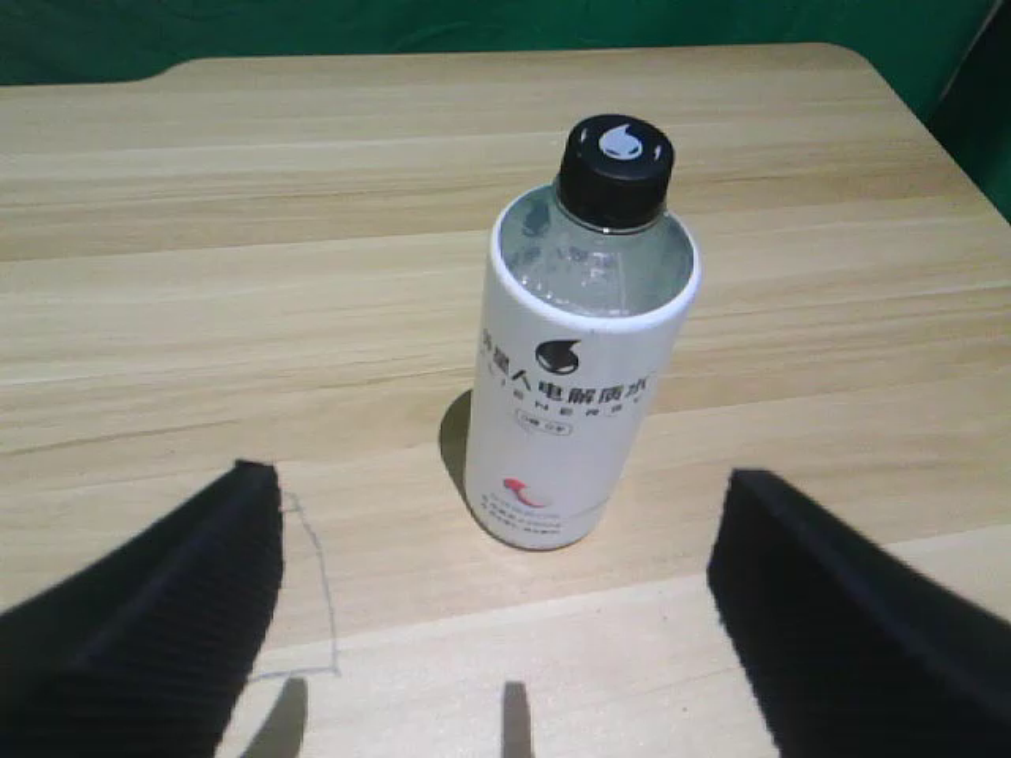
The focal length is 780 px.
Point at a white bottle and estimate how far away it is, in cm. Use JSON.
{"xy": [572, 397], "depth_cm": 24.2}
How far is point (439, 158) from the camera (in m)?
0.498
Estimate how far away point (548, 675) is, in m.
0.302
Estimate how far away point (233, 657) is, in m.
0.104
